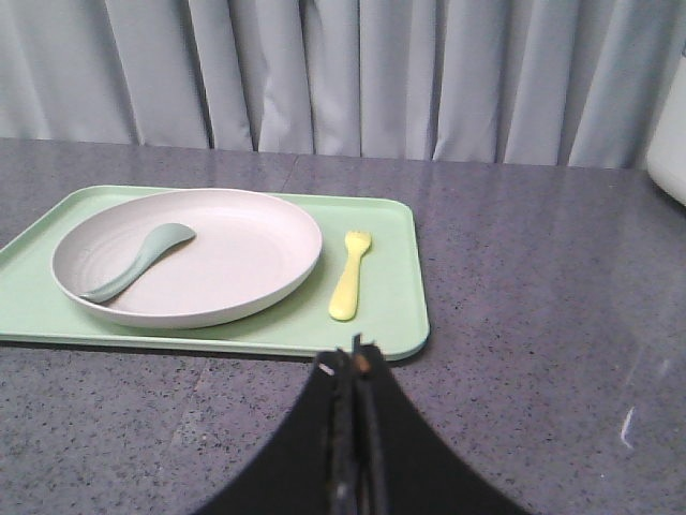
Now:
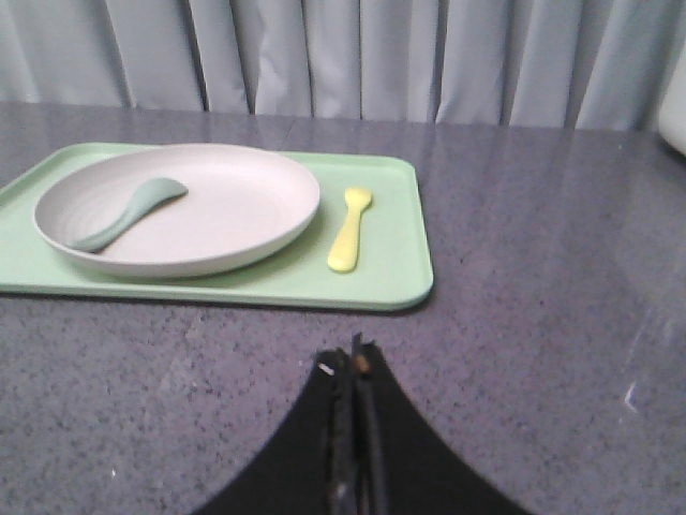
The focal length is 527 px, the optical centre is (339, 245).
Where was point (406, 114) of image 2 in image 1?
[404, 151]
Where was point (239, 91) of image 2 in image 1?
[244, 129]
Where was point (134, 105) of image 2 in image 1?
[142, 143]
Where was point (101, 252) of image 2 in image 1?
[114, 301]
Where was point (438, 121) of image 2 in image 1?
[435, 159]
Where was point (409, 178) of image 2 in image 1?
[407, 221]
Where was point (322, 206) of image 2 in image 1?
[323, 251]
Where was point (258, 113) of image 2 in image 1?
[262, 150]
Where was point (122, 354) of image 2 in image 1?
[136, 407]
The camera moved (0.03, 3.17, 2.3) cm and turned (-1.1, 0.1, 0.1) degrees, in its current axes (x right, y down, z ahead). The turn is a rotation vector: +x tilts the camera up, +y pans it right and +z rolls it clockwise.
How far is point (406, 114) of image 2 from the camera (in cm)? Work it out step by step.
Match in image 1: (404, 151)
Lens distortion: small
With the camera's turn undone = (404, 151) rotated by (1.1, -0.1, -0.1) degrees = (403, 140)
Shift in y = 140 − 114 = 26 px
Pixels from centre = 140 − 245 = -105 px
Depth = (focal length × move down − pixels from centre × move ahead) / shift = (527 × 3.17 − (-105) × 2.3) / 26 = (1670.59 − (-241.5)) / 26 = 1912.09 / 26 = 73.5 cm
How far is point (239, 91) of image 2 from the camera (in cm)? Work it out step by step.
Match in image 1: (244, 129)
Lens distortion: small
With the camera's turn undone = (244, 129) rotated by (1.1, -0.1, -0.1) degrees = (242, 118)
Shift in y = 118 − 91 = 27 px
Pixels from centre = 118 − 245 = -127 px
Depth = (focal length × move down − pixels from centre × move ahead) / shift = (527 × 3.17 − (-127) × 2.3) / 27 = (1670.59 − (-292.1)) / 27 = 1962.69 / 27 = 72.7 cm
